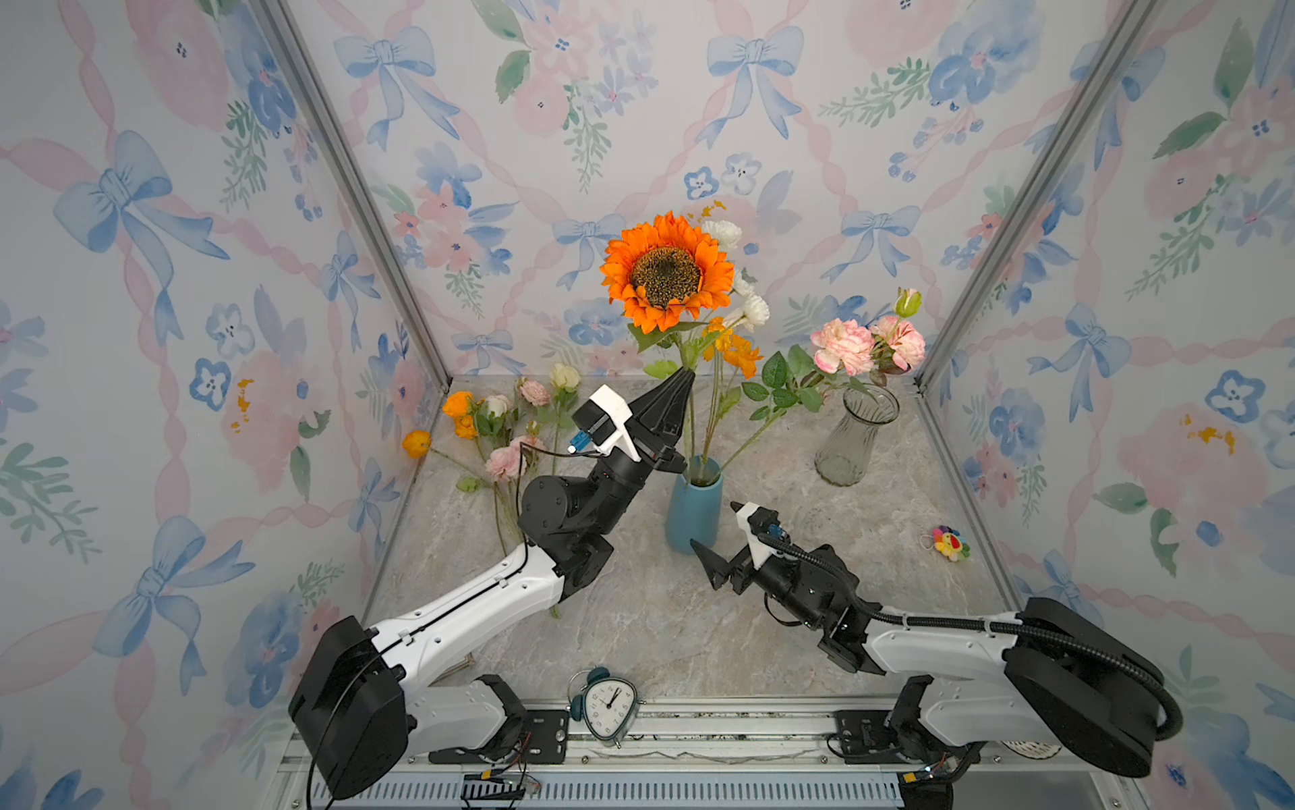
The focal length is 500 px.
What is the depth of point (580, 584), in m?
0.566
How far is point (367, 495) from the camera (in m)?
0.956
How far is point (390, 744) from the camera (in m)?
0.440
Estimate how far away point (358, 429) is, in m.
0.909
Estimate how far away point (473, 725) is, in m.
0.595
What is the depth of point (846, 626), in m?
0.658
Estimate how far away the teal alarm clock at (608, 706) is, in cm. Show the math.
Edges: (582, 691), (633, 720)
Real size ~ 8.6 cm
Size in the image = sqrt((633 - 582)**2 + (720 - 691)**2) = 59 px
Depth = focal length * real size / size in the image = 500 * 8.6 / 59 = 72.9 cm
